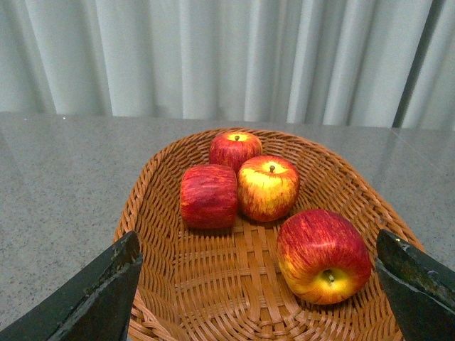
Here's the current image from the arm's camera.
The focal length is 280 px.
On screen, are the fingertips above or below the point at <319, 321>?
Above.
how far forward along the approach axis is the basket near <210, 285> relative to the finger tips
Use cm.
8.7 centimeters.
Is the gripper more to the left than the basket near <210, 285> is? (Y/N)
N.
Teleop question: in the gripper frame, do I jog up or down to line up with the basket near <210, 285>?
Down.
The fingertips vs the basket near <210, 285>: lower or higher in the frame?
Higher.
